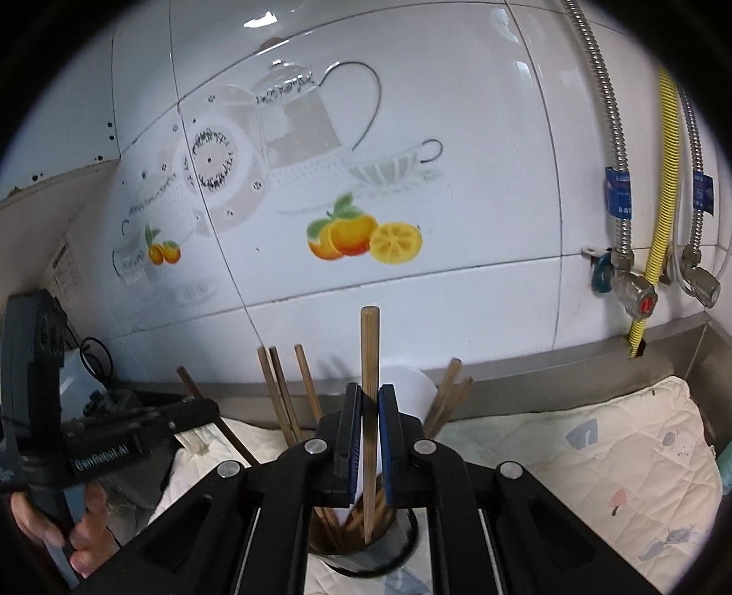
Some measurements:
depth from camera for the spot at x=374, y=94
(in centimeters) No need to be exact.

Roughly 17 centimeters.

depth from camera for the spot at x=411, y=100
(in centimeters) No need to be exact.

Roughly 17 centimeters.

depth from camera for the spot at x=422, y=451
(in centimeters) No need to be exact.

Roughly 8 centimeters.

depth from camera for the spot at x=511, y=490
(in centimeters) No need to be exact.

Roughly 6 centimeters.

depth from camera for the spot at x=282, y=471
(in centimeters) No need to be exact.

Roughly 7 centimeters.

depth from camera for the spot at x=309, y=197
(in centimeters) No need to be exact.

Roughly 22 centimeters.

